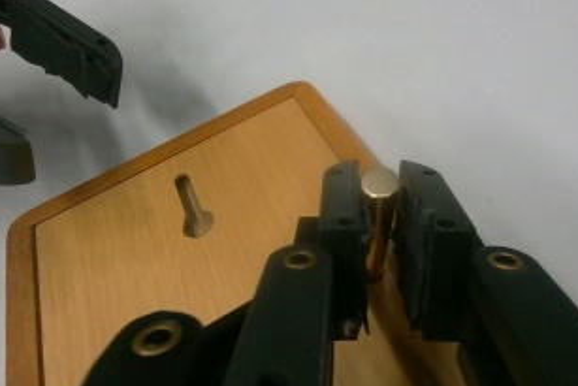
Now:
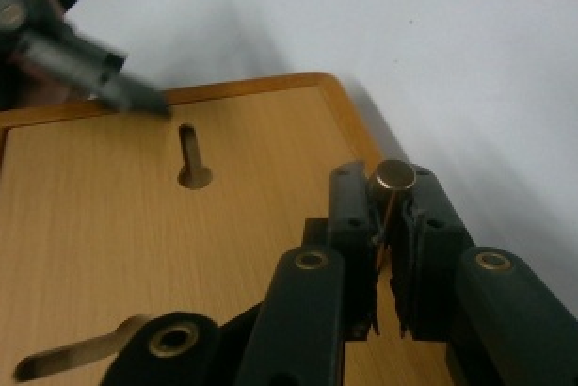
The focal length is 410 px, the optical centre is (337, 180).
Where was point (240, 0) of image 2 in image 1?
[124, 45]
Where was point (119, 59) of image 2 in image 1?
moved
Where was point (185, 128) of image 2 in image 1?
moved
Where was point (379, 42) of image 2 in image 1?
hidden
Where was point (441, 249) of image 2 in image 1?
on the gripper
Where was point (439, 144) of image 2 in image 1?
hidden
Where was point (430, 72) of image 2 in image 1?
hidden
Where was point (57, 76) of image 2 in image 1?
moved
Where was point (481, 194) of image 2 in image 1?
hidden
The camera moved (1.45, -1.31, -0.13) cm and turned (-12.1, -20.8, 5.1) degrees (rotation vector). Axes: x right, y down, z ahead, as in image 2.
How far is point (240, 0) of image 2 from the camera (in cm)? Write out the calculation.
Same point in image 1: (124, 45)
Lens distortion: small
With the camera's turn undone = (124, 45) rotated by (12.1, 20.8, -5.1) degrees = (265, -24)
Parallax in x = 265 - 240 = 25 px
Pixels from centre = 265 - 337 = -72 px
Depth = (focal length * move right - pixels from centre * move ahead) / parallax = (410 * 1.45 - (-72) * (-0.13)) / 25 = (594.5 - 9.36) / 25 = 585.14 / 25 = 23.4 cm
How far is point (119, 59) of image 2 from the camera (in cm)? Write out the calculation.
Same point in image 1: it moved, so can't triangulate
Depth by eye ~ 13.0 cm
